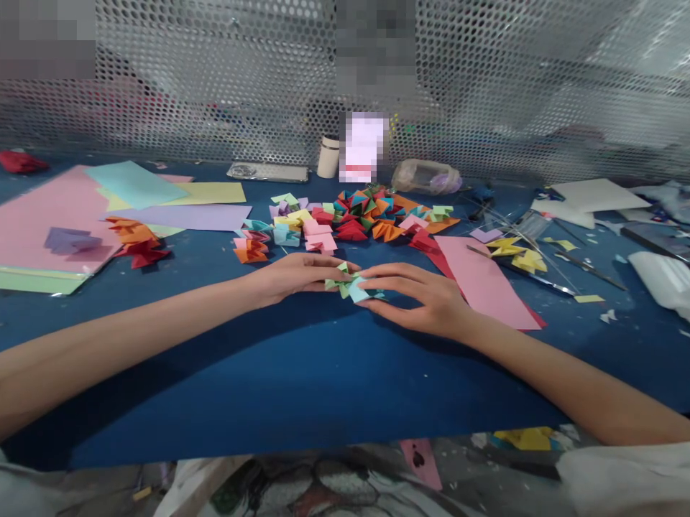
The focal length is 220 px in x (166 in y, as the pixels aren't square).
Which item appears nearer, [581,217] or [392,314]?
[392,314]

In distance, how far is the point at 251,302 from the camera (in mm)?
210

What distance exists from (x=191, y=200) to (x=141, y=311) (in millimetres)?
294

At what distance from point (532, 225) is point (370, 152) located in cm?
41.1

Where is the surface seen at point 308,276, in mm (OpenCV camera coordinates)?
(-38, 24, 224)

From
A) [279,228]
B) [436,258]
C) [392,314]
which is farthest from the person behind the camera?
[436,258]

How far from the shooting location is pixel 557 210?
58.0 centimetres

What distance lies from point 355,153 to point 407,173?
0.467 ft

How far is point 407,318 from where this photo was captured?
8.79 inches

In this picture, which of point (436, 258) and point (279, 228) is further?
point (436, 258)

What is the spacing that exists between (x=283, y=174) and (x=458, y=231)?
1.298 feet

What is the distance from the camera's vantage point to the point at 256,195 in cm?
42.2

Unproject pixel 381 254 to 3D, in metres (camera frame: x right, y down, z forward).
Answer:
(0.056, -0.008, 0.360)

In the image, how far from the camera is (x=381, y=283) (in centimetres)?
21.4

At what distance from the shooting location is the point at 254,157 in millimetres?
498

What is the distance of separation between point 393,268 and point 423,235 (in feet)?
0.626

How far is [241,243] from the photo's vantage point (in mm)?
291

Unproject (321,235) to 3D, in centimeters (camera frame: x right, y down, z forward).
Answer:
(-3.6, -4.6, 33.1)

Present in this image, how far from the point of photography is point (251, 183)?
451mm

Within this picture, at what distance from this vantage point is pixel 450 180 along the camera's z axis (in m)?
0.481

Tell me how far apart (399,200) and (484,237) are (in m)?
0.190

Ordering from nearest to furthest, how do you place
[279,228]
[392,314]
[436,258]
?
[392,314] < [279,228] < [436,258]
